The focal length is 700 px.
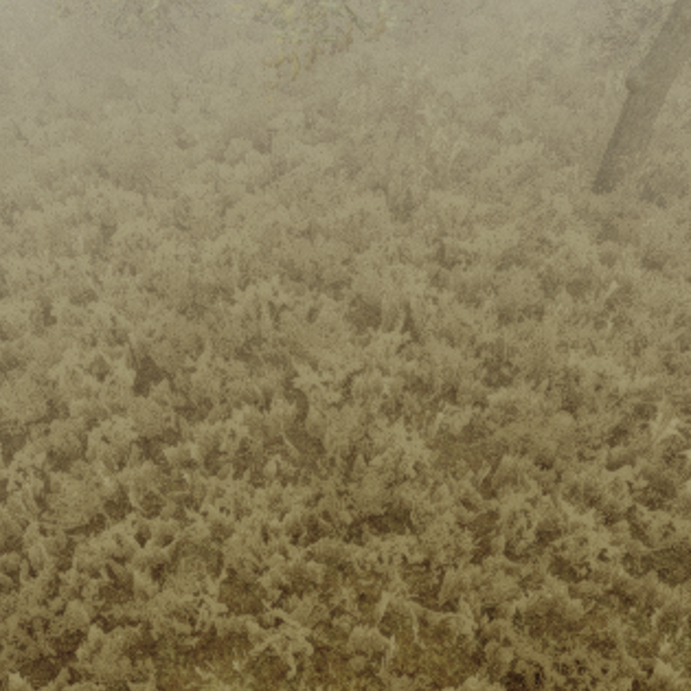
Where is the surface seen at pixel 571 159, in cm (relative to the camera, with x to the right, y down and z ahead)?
(276, -239, 971)

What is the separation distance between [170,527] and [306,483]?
4.20 ft

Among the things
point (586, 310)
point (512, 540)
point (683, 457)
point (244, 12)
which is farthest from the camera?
point (244, 12)

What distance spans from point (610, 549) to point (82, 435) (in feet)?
14.7

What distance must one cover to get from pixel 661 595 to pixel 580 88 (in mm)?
7608

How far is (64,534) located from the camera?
18.2ft

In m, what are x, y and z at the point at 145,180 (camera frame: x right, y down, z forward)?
(-2.85, -2.34, 9.58)

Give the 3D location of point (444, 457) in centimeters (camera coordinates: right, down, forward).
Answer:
(82, 100, 662)

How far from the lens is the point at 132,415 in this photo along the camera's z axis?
6.34m

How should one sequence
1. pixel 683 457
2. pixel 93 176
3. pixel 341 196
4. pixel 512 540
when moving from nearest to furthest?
pixel 512 540 → pixel 683 457 → pixel 341 196 → pixel 93 176

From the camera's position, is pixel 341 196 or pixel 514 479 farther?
pixel 341 196

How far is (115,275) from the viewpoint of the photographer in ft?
27.0

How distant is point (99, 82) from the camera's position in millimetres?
11160

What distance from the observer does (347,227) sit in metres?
8.76

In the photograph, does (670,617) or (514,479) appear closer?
(670,617)

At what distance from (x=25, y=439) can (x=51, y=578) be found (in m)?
1.61

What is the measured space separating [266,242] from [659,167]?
4.94 m

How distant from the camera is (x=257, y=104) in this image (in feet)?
32.7

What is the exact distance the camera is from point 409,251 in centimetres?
844

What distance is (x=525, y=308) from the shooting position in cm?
802

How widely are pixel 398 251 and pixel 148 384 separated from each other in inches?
135

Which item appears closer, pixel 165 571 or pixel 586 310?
pixel 165 571

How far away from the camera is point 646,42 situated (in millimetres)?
10315
